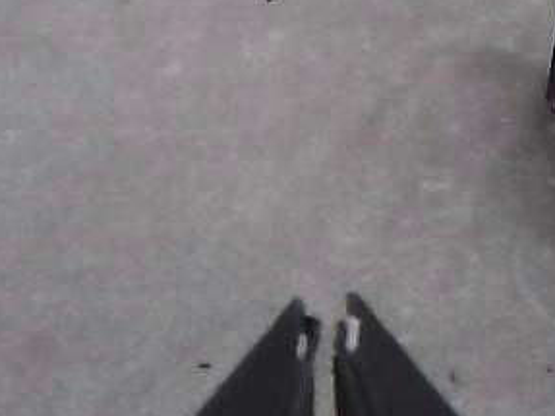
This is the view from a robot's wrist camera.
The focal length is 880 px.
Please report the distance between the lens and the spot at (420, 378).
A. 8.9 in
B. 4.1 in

B.

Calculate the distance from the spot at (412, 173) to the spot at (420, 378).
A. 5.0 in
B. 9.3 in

B.

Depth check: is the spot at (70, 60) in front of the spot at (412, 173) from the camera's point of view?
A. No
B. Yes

A.

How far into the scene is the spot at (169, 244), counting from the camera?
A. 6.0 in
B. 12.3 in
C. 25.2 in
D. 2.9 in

B.

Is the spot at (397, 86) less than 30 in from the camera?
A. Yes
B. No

A.

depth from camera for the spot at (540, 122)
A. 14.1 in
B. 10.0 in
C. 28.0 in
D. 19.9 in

A.

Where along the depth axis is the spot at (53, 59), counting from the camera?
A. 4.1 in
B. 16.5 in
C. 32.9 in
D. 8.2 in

B.

